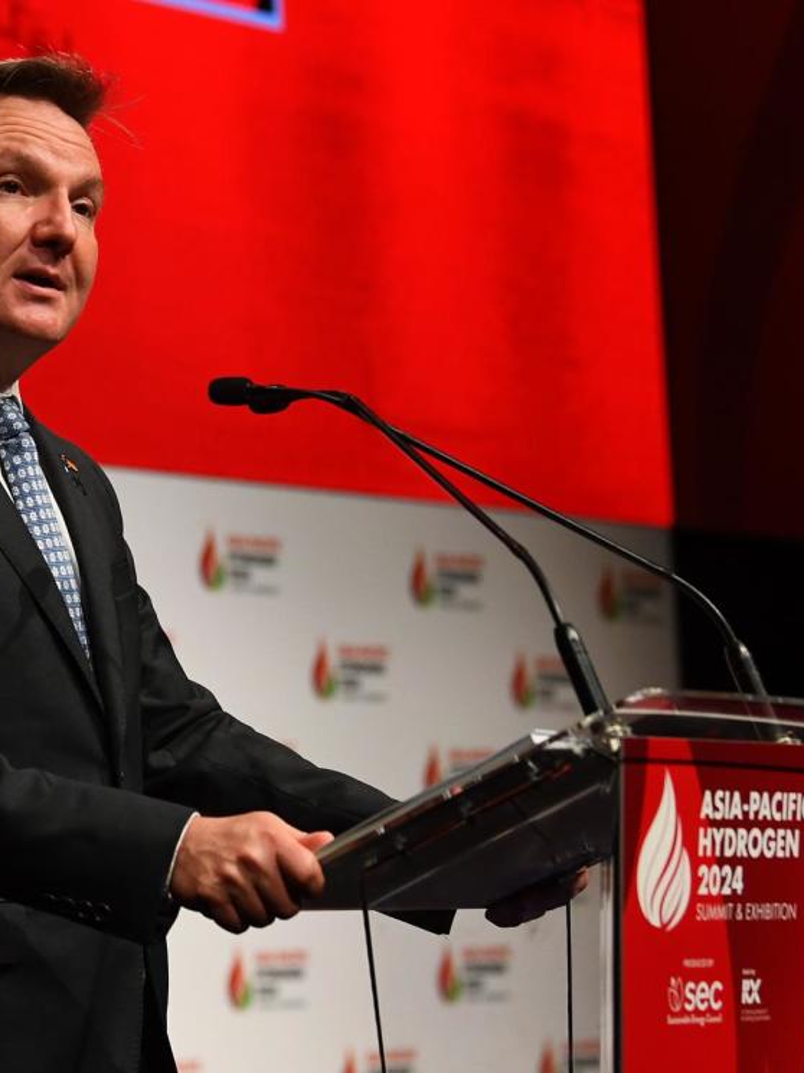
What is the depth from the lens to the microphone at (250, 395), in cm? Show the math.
Edges: (207, 386), (292, 404)
True size across the view: about 6.6 cm
Size in the image = sqrt((292 - 207)^2 + (404 - 386)^2) = 87 px
Focal length: about 5200 px
Depth = focal length * true size / size in the image = 5200 * 6.6 / 87 = 394.5 cm
